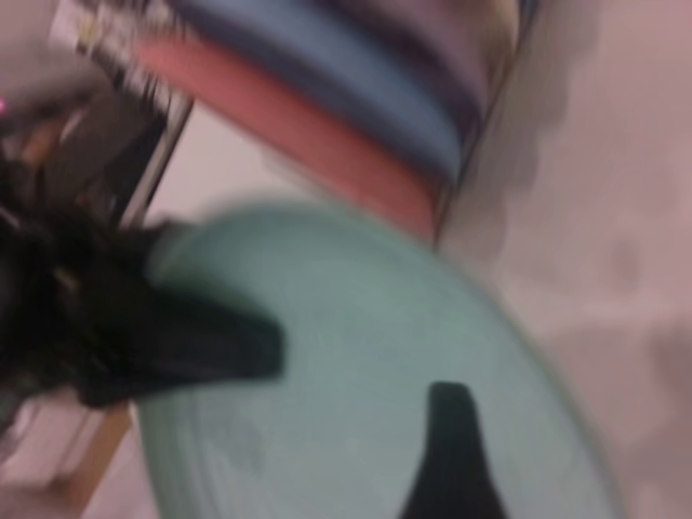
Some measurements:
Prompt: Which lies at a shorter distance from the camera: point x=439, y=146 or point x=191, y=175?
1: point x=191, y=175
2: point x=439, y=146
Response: 2

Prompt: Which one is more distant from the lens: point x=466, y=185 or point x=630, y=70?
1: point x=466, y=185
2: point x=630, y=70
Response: 1

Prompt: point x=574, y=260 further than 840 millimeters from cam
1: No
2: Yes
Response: 1

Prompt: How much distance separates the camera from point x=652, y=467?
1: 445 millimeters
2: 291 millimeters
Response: 2

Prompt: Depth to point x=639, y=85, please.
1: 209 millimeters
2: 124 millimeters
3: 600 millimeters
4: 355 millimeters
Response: 4

